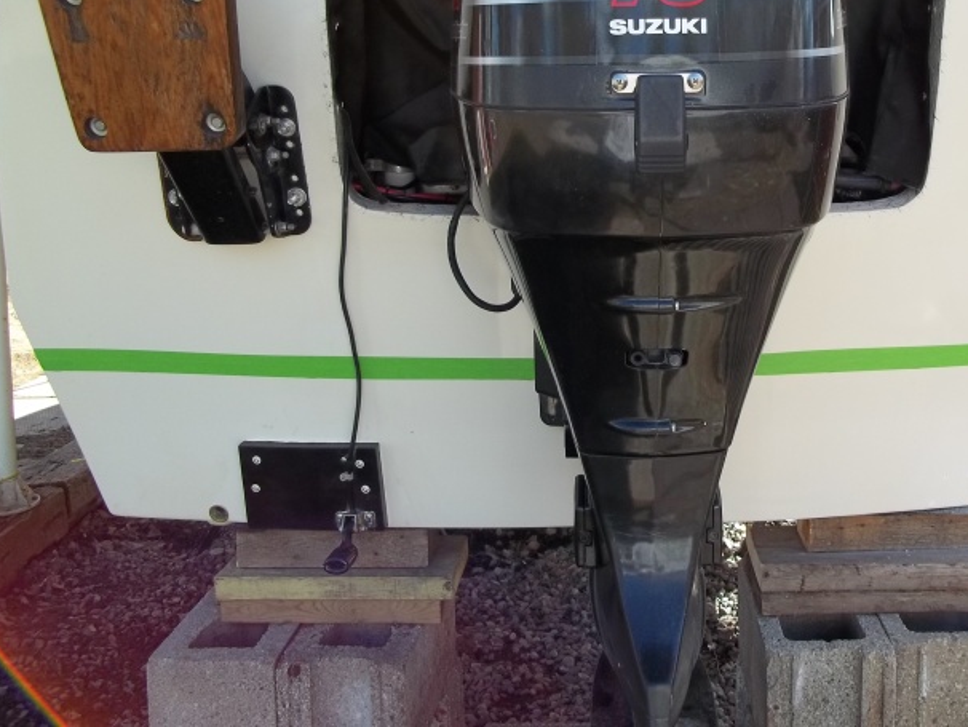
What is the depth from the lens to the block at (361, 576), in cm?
208.1
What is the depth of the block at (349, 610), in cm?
208.1
